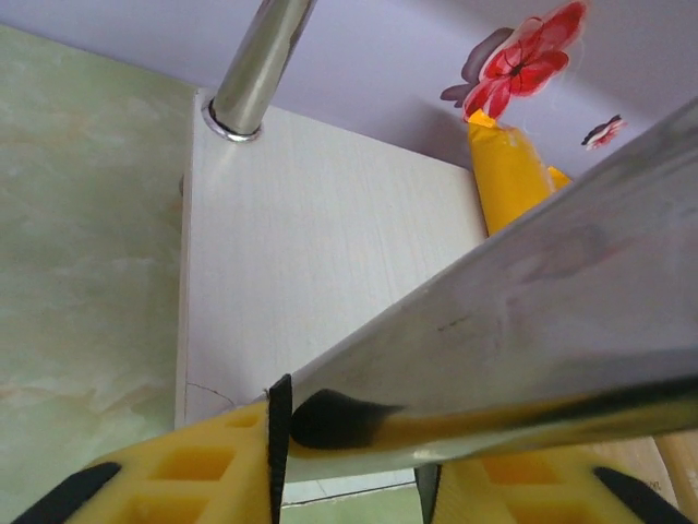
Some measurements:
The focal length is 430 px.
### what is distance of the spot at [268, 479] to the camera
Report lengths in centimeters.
About 7.0 centimeters

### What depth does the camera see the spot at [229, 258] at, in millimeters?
About 181 millimeters

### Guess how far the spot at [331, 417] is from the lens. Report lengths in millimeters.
About 81 millimeters

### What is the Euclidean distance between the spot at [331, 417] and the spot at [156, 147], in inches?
About 9.5 inches

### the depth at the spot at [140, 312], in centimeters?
About 21.6 centimeters

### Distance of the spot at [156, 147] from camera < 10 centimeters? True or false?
False

